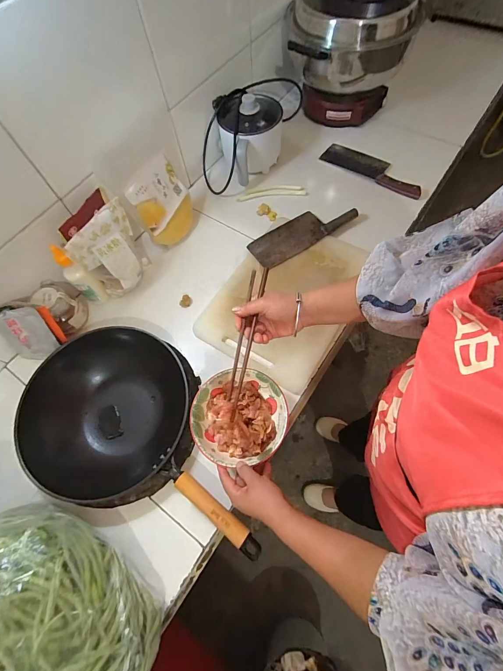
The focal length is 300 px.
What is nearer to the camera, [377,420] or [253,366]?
[377,420]

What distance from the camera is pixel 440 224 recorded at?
1.455 ft

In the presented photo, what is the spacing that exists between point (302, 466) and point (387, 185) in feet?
3.494

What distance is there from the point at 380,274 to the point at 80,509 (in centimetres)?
65.2

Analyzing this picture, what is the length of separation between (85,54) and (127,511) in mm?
843

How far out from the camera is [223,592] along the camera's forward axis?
100.3 cm

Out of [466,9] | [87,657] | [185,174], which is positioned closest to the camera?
[87,657]

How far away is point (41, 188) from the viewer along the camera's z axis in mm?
576

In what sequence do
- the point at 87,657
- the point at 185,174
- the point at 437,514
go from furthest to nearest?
the point at 185,174, the point at 87,657, the point at 437,514

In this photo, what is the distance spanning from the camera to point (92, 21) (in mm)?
524

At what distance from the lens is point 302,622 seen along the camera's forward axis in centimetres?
104.7

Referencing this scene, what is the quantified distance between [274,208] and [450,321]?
2.173 feet

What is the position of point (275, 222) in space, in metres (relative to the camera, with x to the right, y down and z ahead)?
(0.065, -0.299, 0.810)

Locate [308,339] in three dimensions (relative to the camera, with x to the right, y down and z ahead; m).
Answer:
(0.124, 0.009, 0.661)

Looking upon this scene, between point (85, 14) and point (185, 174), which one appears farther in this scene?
point (185, 174)

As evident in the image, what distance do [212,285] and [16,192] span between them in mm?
416

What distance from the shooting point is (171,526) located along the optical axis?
55.0cm

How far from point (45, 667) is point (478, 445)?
22.15 inches

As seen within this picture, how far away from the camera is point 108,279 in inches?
27.22

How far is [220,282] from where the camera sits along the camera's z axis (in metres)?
0.793

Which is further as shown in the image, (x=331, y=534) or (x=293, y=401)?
(x=293, y=401)

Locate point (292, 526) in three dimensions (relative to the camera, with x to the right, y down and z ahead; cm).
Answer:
(5.7, 26.3, 41.9)

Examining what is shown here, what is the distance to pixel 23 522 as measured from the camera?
18.45 inches
